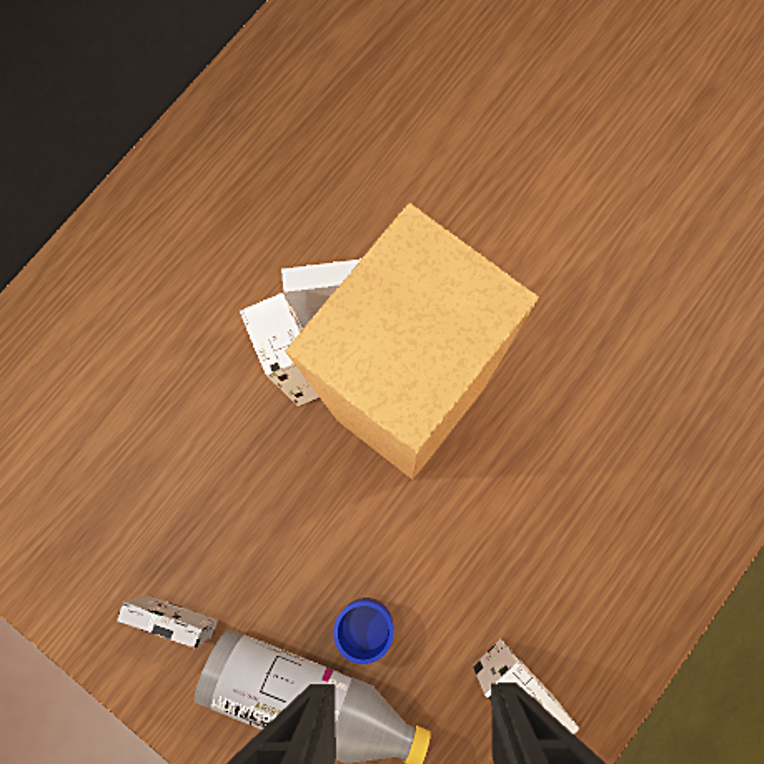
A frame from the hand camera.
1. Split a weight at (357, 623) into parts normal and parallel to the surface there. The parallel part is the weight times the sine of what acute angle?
0°
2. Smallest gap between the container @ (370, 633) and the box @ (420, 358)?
4.5 inches
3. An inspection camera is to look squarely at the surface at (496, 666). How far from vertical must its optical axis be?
90°
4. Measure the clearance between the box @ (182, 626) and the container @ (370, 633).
4.4 inches
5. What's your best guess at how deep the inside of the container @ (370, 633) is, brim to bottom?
1.2 inches
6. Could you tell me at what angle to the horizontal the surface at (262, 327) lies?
0°
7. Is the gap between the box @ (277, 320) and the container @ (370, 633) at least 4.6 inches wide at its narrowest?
yes
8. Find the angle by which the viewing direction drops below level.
77°
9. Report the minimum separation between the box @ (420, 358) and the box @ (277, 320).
0.9 inches
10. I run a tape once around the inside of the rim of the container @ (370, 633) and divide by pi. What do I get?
1.8 inches
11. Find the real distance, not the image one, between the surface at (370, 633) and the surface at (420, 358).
12.5 inches
